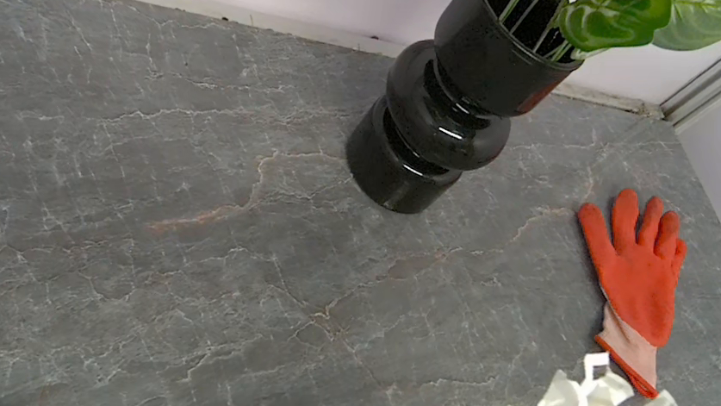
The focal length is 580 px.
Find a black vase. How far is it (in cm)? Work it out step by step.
Position in the image: (464, 79)
Endpoints: (398, 57), (501, 149)
Apparent span = √((501 - 398)² + (149 - 57)²) = 138 px
Actual span ≈ 9.7 cm
Distance from the camera = focal length × actual span / apparent span = 580 × 9.7 / 138 = 40.8 cm
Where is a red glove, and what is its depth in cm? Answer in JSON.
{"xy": [637, 263], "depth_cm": 58.6}
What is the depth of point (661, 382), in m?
0.541
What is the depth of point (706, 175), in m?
0.786
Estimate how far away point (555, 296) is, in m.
0.529
